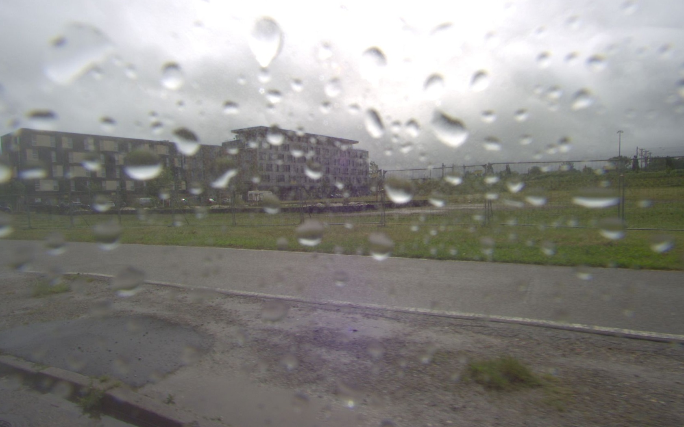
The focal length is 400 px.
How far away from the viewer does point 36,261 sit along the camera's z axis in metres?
9.66

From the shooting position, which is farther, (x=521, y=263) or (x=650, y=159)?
(x=650, y=159)

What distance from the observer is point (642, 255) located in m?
6.78

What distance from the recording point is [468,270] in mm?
6466

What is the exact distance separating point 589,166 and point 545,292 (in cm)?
801

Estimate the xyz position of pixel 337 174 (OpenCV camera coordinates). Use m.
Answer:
(-0.15, -1.39, 14.81)

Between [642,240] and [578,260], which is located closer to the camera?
[578,260]

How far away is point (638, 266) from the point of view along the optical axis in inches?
241

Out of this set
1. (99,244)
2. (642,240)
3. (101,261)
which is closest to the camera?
(642,240)

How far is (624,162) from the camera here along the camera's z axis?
10.7 meters

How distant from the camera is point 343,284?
6.07m

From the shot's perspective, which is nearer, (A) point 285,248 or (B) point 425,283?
(B) point 425,283

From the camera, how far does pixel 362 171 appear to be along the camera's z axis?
14.5 m

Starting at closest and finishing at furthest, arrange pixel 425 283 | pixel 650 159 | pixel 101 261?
pixel 425 283
pixel 101 261
pixel 650 159

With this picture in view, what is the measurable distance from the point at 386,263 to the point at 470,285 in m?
2.02

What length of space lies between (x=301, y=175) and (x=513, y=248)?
30.1 ft

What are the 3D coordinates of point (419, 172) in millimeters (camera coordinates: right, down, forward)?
(2622, -1351, 13501)

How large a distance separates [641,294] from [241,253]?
7.29 m

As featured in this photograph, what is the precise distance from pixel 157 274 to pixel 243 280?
199 cm

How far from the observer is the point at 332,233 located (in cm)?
1236

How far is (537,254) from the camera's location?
24.6 feet

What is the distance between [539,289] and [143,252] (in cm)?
890

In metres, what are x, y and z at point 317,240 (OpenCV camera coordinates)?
(-0.64, 0.68, 10.38)
